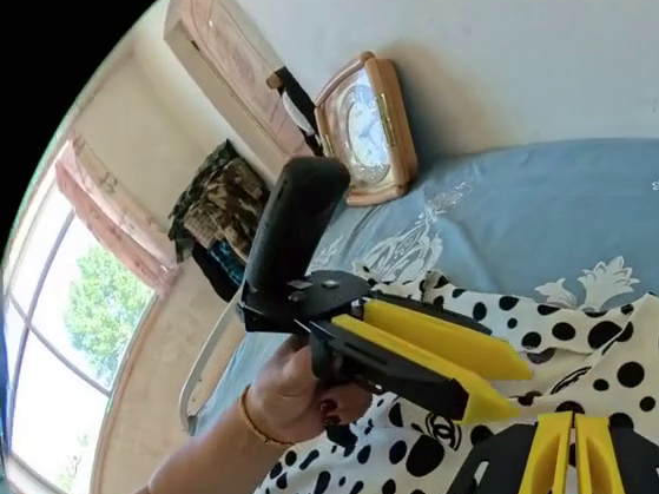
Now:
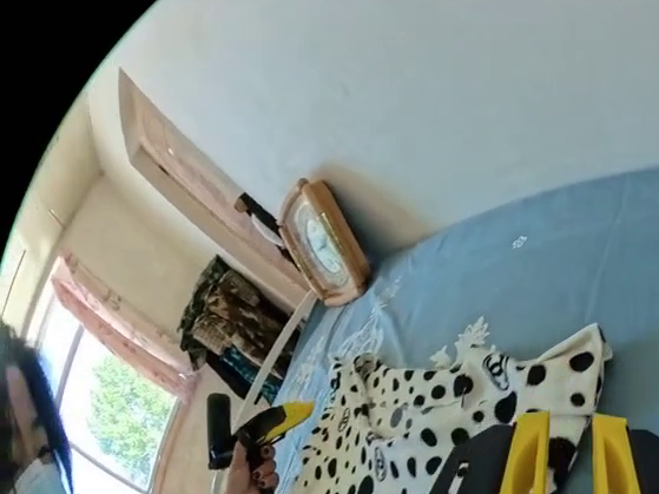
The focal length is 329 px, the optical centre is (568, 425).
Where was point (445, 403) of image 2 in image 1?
[574, 350]
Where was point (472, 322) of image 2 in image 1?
[605, 260]
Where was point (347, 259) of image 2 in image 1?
[394, 153]
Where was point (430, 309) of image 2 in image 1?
[526, 228]
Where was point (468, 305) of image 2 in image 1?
[592, 238]
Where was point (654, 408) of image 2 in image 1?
out of view
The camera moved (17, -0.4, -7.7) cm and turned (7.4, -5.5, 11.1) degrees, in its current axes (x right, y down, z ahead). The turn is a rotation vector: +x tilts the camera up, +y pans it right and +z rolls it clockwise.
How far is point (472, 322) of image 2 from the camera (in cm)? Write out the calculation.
Same point in image 1: (605, 260)
Lens distortion: too large to triangulate
Depth by eye ≈ 42.3 cm
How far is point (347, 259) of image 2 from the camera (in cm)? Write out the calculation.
Same point in image 1: (394, 153)
Lens distortion: too large to triangulate
Depth by eye ≈ 72.9 cm
